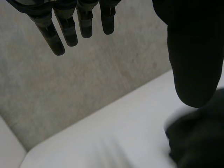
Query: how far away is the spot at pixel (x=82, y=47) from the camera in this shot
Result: 65.8 centimeters
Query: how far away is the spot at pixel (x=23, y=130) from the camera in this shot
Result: 62.7 centimeters
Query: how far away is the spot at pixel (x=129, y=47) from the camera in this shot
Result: 72.8 centimeters
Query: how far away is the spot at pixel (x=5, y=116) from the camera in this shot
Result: 60.0 centimeters
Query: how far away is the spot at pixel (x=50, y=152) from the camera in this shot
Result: 53.1 centimeters
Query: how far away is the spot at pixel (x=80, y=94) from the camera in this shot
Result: 68.2 centimeters
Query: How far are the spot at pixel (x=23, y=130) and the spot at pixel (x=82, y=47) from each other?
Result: 47.1 centimeters
